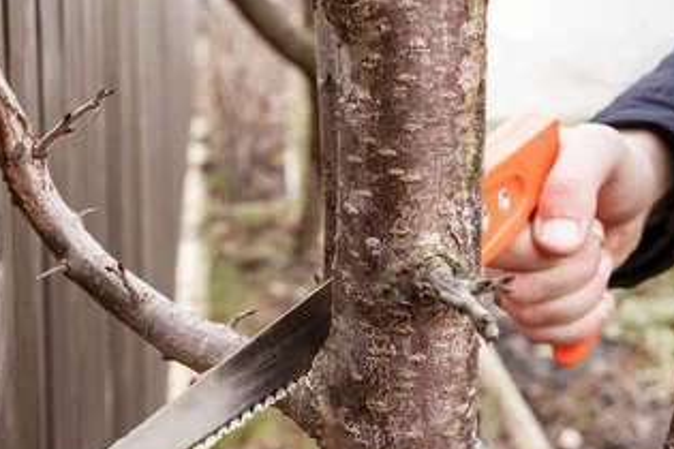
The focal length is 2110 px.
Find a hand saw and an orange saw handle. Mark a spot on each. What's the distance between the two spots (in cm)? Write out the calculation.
Hand saw: pixel (185, 428), depth ≈ 97.0 cm
Orange saw handle: pixel (521, 193), depth ≈ 119.6 cm
Offset across the image ≈ 22.6 cm
Depth offset = 119.6 − 97.0 = 22.6 cm
Distance = √(offset across the image² + depth offset²) = √(22.6² + 22.6²) = 32.0 cm
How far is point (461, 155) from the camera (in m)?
0.91
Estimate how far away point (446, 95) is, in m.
0.90
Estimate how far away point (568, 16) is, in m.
1.47
